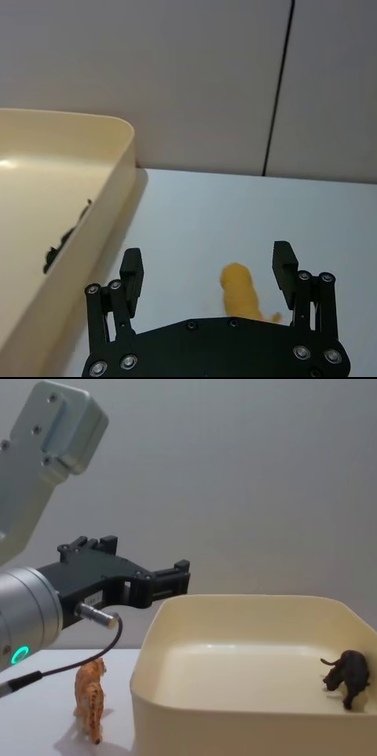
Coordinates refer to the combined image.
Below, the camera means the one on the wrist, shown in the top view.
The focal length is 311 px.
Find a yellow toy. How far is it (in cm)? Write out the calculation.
Pixel: (240, 293)
Opposite edges: (226, 312), (256, 292)
Size in pixels = √((256 - 226)² + (312 - 292)²) = 36 px
True size ≈ 2.8 cm
Distance = focal length × true size / size in pixels = 311 × 2.8 / 36 = 24.2 cm
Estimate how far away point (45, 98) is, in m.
0.40
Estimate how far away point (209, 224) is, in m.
0.37
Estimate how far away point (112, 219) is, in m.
0.34
